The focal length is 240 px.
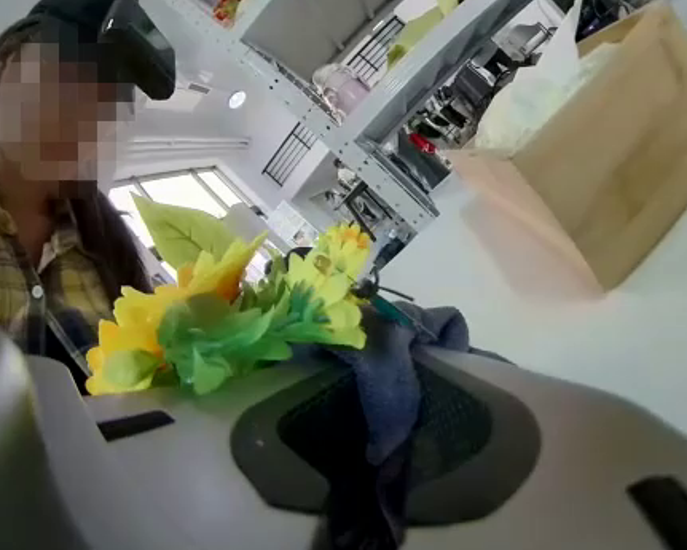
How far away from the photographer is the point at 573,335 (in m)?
0.081

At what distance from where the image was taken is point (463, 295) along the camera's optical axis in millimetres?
185

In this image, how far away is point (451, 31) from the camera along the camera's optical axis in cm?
31.6

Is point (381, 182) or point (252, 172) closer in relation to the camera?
point (381, 182)

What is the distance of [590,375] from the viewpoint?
64 mm

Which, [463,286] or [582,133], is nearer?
[582,133]

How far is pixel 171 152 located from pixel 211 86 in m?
1.783

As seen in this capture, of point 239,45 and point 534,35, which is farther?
point 534,35

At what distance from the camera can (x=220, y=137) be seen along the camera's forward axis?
572.4 cm

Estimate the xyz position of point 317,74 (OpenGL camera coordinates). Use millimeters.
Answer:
(-86, 496, -484)

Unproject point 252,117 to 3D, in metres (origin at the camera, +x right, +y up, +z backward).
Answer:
(-2.896, 4.515, -6.152)

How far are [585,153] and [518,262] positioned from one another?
108 mm

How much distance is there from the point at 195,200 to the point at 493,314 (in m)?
6.566

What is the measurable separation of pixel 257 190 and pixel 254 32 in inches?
264.81

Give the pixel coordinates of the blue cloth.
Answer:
(435, 335)

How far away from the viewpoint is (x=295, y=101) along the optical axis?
0.475 m

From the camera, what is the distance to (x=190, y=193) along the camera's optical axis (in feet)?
17.418

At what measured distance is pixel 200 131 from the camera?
201.58 inches
